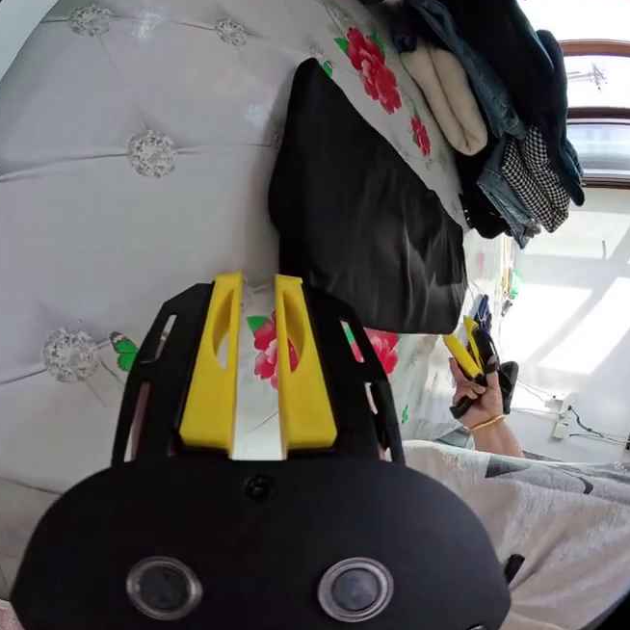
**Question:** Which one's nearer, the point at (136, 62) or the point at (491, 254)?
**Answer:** The point at (136, 62)

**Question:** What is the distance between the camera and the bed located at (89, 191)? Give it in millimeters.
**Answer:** 107 mm

